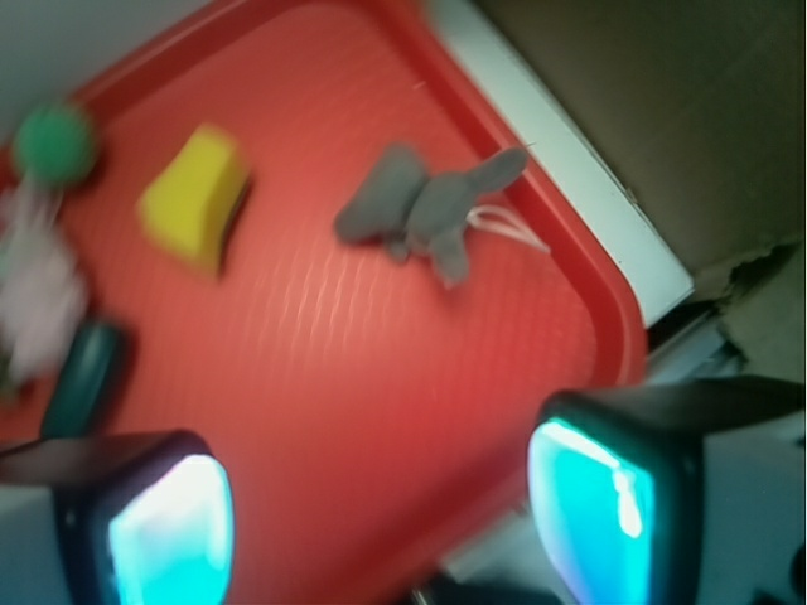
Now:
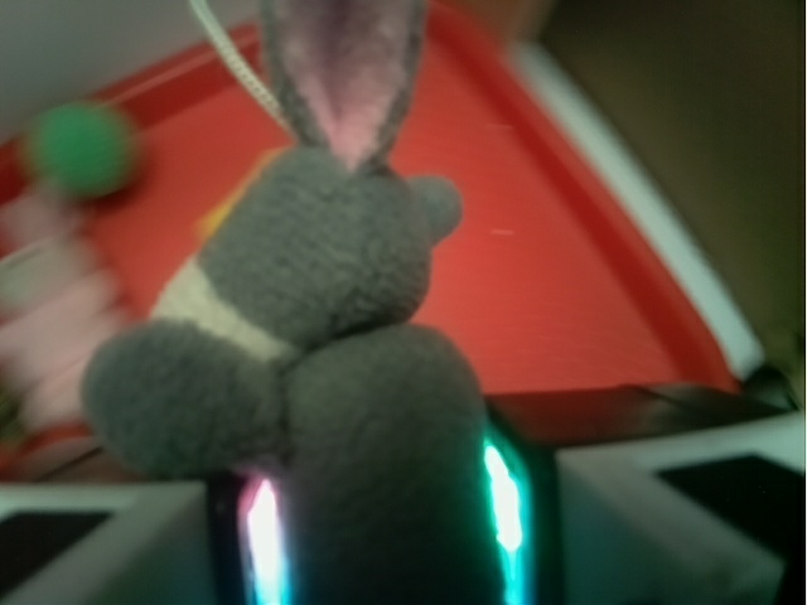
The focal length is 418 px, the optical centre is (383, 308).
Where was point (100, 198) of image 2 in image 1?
[68, 188]
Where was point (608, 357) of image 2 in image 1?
[519, 300]
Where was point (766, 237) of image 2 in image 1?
[677, 173]
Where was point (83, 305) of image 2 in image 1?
[55, 277]
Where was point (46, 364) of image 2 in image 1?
[26, 325]
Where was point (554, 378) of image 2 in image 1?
[464, 322]
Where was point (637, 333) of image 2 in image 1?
[550, 276]
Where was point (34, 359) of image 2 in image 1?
[18, 321]
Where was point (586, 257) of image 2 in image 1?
[499, 207]
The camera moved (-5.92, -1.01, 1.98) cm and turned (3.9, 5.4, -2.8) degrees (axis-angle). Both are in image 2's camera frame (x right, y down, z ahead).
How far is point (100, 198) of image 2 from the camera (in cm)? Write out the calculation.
Same point in image 1: (68, 188)
Lens distortion: too large to triangulate
Depth ≈ 18.2 cm
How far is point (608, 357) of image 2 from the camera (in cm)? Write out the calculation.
Same point in image 1: (519, 300)
Lens distortion: small
With the camera's turn undone = (519, 300) rotated by (-3.9, -5.4, 2.8) degrees = (476, 334)
Disparity in x = 476 − 608 = -132 px
Pixels from centre = 476 − 383 = 93 px
Depth = (focal length × move right − pixels from centre × move ahead) / disparity = (418 × (-5.92) − 93 × 1.98) / (-132) = (-2474.56 − 184.14) / (-132) = -2658.7 / (-132) = 20.1 cm
